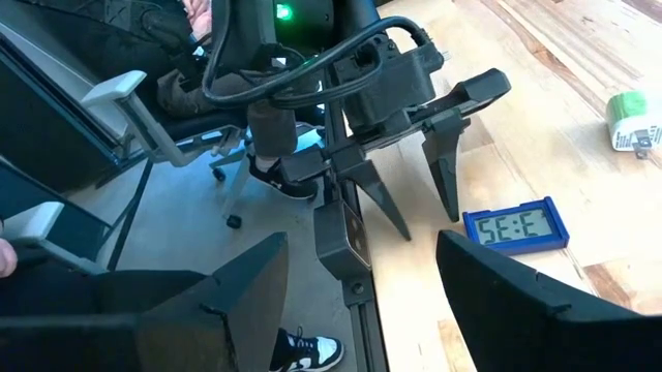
would 5 cm of forward travel leave the gripper short of the small blue digital clock located at x=522, y=228
Format: JSON
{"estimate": true}

If the gripper were to line up with the small blue digital clock located at x=522, y=228, would it shift left or right? Format: JSON
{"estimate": "right"}

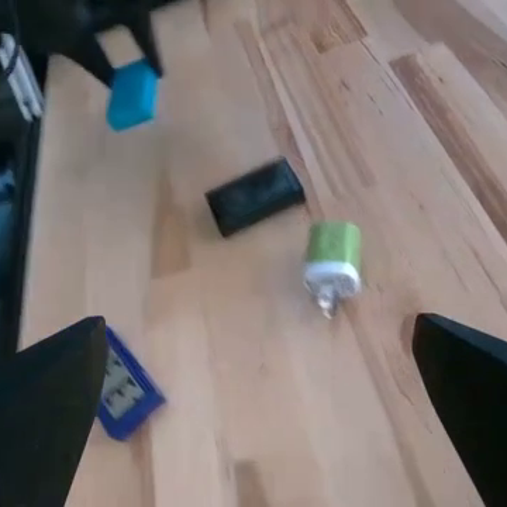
would 40 cm of forward travel leave the gripper short of the block located at x=131, y=103
Format: JSON
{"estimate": false}

If the gripper were to line up with the block located at x=131, y=103, would it shift left or right? Format: JSON
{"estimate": "left"}

